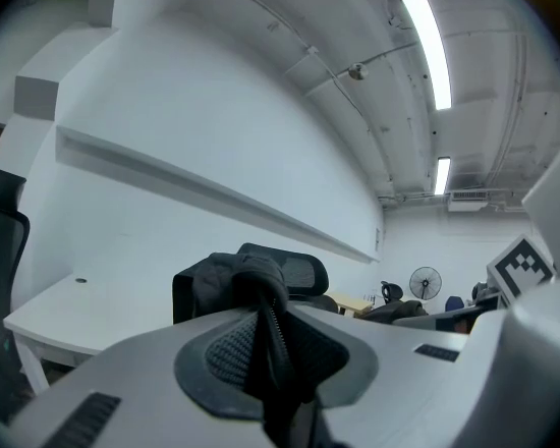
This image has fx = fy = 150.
Q: Estimate the camera's range to the spot at column 284, row 140. Tell me briefly.
A: 1.21 m from the camera.
Q: Is the spot at column 246, row 148 at a shallower depth than the spot at column 262, row 233? True or false?
A: true
Q: How much further from the lens than the spot at column 386, row 166 is the spot at column 387, row 215? Tell me briefly.
A: I'd say 1.45 m.
Q: Compute the norm of the vector from the spot at column 284, row 140 to the spot at column 246, row 148. Tell me briefly.
A: 0.42 m or so.
Q: Work out how far the spot at column 310, row 253 is from the camera's viewpoint. Tell me briefly.
A: Estimated at 1.58 m.
Q: Give me the depth of the spot at column 330, row 166. Tell me briefly.
A: 1.73 m.
Q: what is distance between the spot at column 262, row 233 and the spot at column 330, row 166
Tell me briefly.
A: Somewhere around 1.20 m.
